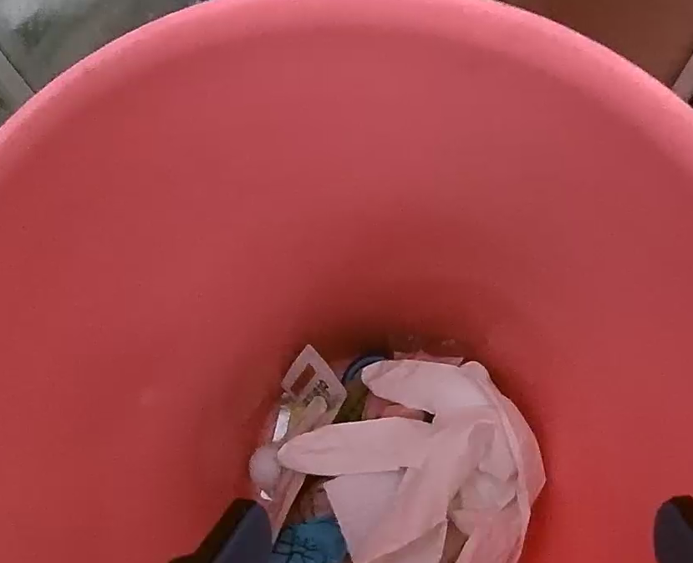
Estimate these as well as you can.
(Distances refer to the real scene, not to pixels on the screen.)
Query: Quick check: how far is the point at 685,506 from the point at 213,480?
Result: Roughly 5.6 inches in a straight line.
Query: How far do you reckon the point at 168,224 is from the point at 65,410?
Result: That's roughly 2.2 inches.
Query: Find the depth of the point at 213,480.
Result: About 6.3 inches from the camera.
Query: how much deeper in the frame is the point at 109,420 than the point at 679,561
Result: 2.2 inches, approximately.
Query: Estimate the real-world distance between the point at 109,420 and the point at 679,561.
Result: My estimate is 5.8 inches.
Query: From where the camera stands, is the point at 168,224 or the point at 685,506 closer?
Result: The point at 685,506 is nearer.
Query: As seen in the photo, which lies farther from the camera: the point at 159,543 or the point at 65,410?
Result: The point at 159,543 lies farther out.
